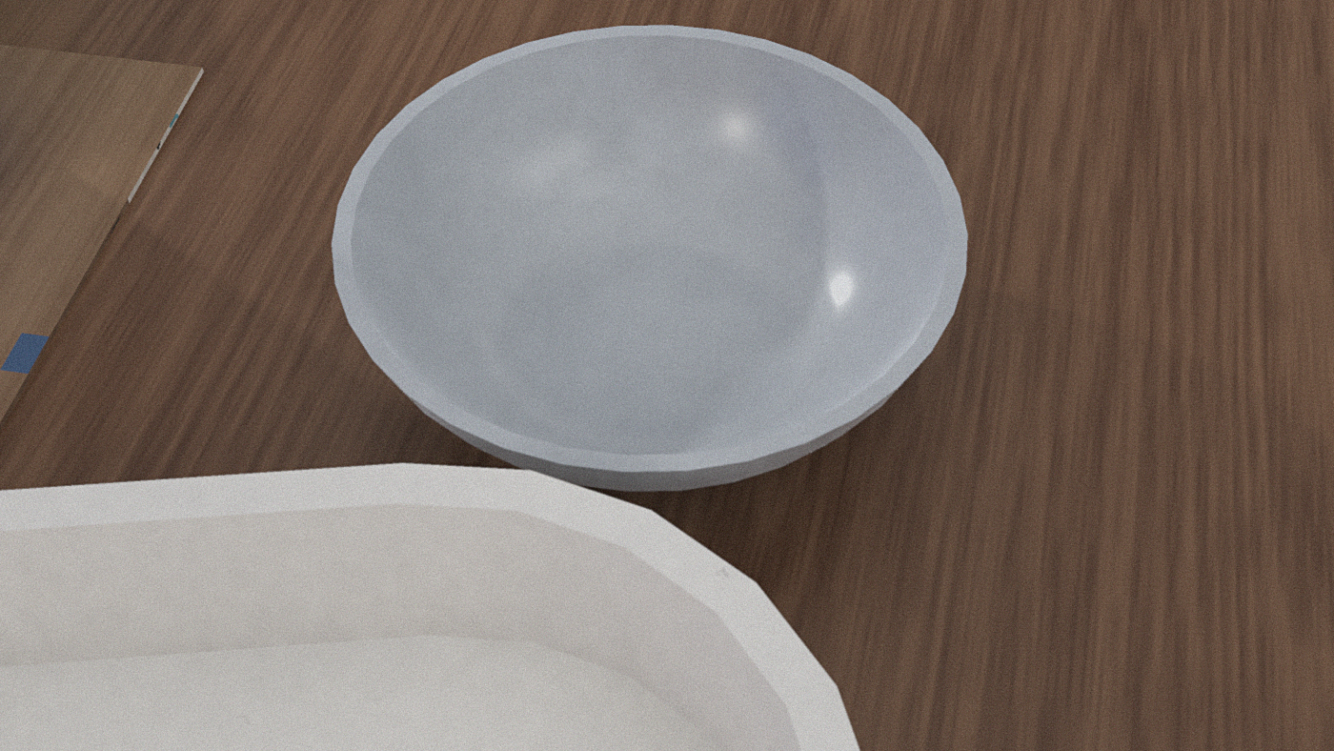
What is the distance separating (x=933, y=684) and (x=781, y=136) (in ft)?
0.345

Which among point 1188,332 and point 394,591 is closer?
point 394,591

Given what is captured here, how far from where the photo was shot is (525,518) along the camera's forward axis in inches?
8.26

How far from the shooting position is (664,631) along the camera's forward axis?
213 mm

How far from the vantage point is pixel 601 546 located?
20.7 centimetres

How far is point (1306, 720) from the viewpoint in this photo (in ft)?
0.758

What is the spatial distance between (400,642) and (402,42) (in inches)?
5.87

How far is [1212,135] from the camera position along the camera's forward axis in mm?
315

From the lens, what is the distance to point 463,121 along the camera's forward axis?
11.02 inches

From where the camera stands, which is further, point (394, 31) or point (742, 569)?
point (394, 31)

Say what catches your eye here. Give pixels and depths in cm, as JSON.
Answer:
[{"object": "bowl", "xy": [650, 254], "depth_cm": 28.7}]

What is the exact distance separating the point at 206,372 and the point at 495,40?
0.102 m

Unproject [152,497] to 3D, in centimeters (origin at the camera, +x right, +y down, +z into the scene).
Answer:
(-6.8, 1.6, 21.0)

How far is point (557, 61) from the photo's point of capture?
0.285 metres

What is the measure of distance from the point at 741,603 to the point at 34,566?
96mm

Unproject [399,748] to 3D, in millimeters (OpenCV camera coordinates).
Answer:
(-38, 53, 223)

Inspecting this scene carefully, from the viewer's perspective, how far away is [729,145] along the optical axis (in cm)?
29.1

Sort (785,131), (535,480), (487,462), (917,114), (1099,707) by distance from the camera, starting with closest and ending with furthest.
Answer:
(535,480) → (1099,707) → (487,462) → (785,131) → (917,114)
